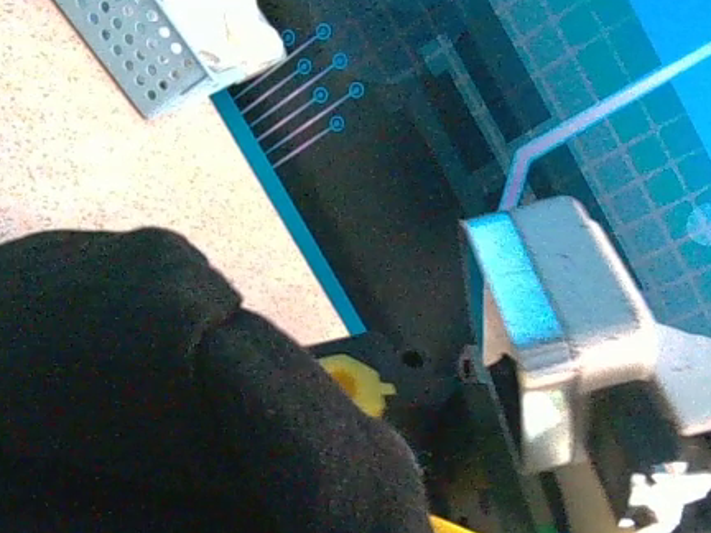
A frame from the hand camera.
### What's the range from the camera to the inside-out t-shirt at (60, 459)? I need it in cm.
9

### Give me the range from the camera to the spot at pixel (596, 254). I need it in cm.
12

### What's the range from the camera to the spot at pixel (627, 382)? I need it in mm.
108

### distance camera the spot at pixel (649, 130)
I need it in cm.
63

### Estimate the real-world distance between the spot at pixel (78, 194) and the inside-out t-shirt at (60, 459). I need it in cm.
42

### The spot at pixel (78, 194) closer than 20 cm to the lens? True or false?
false

